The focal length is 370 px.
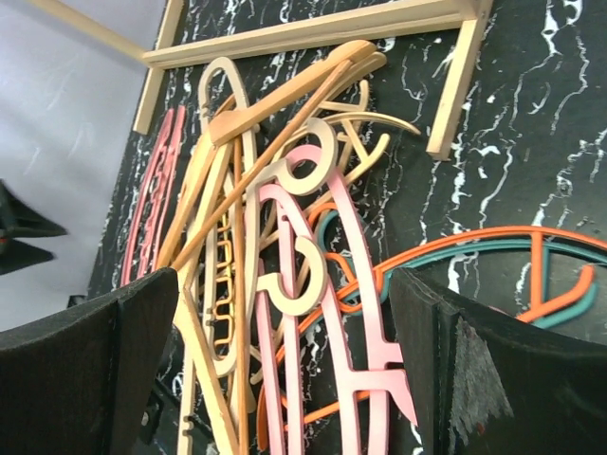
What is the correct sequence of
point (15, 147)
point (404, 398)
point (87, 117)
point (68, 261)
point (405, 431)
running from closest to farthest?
point (404, 398) < point (405, 431) < point (15, 147) < point (87, 117) < point (68, 261)

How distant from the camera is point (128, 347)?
4.06 inches

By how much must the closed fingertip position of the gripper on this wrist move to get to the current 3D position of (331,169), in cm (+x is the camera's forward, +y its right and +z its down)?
(19.9, 3.3, -7.4)

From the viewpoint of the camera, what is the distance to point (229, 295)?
0.460 metres

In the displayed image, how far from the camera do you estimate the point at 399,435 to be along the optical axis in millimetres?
331

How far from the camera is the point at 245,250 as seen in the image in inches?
17.08

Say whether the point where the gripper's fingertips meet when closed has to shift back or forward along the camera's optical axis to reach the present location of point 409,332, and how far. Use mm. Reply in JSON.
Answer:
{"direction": "back", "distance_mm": 23}

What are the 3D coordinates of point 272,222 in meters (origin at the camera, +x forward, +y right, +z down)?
(0.440, -0.037, -0.010)

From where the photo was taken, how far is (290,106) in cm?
48.8

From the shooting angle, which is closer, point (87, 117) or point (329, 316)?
point (329, 316)

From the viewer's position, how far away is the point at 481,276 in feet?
1.025

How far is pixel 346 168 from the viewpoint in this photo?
0.411 meters

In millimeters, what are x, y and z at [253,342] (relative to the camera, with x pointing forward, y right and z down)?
(452, -61, 135)

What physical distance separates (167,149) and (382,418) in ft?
1.834

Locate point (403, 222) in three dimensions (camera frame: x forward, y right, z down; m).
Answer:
(0.364, 0.097, -0.009)

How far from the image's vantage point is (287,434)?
0.386 m

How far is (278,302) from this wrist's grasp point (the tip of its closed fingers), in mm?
238

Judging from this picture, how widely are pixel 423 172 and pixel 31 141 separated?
69.9 centimetres

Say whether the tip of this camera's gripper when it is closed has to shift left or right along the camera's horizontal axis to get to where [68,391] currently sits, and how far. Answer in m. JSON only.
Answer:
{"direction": "left", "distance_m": 0.040}

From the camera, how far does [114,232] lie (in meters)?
0.743

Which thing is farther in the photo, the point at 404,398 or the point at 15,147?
the point at 15,147

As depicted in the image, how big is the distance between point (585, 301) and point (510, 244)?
0.204 feet

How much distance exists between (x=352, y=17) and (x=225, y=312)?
0.366 meters

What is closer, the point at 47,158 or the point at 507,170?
the point at 507,170

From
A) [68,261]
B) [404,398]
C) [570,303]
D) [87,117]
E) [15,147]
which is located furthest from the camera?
[68,261]

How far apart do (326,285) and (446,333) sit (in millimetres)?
253
